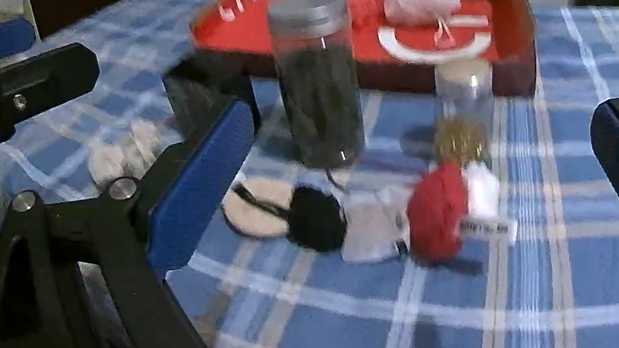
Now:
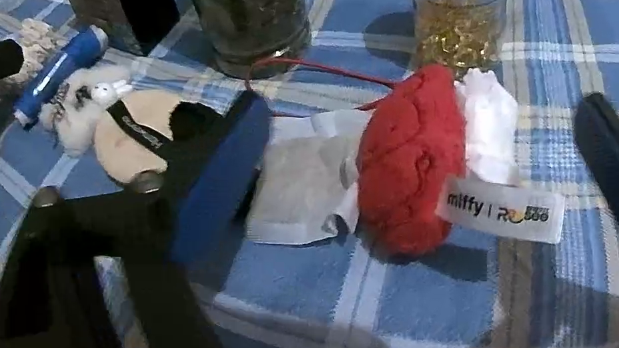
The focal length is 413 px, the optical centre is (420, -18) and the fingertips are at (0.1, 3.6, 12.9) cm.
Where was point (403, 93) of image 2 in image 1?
[431, 175]
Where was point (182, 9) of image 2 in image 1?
[263, 116]
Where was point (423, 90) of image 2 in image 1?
[443, 174]
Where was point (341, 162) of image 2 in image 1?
[396, 214]
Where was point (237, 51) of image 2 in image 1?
[319, 153]
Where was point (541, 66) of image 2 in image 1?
[517, 159]
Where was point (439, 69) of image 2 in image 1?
[452, 162]
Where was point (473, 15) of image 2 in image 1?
[472, 128]
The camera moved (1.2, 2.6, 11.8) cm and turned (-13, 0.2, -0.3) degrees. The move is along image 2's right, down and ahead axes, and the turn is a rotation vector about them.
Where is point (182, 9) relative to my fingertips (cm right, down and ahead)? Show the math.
Same point in image 1: (263, 116)
Lens distortion: too large to triangulate
Depth ≈ 24.1 cm
Right of the camera ≈ -15.8 cm
Down from the camera ≈ 1.7 cm
From the fingertips = (right, down, depth) - fingertips = (-15.8, 1.7, 24.1) - (0.1, 3.6, 12.9) = (-15.9, -1.9, 11.2) cm
Is that point where the fingertips would close? no
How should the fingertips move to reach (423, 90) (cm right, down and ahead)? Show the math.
Same point in image 1: (443, 174)
Lens distortion: too large to triangulate
Depth ≈ 13.9 cm
Right of the camera = (x - centre x) * depth / focal length = (423 - 420) * 13.9 / 413 = 0.1 cm
Down from the camera = (y - centre y) * depth / focal length = (90 - (-18)) * 13.9 / 413 = 3.6 cm
From the fingertips = (right, down, depth) - fingertips = (0.1, 3.6, 13.9) - (0.1, 3.6, 12.9) = (0.0, 0.0, 1.0) cm
Is that point where the fingertips would close? maybe
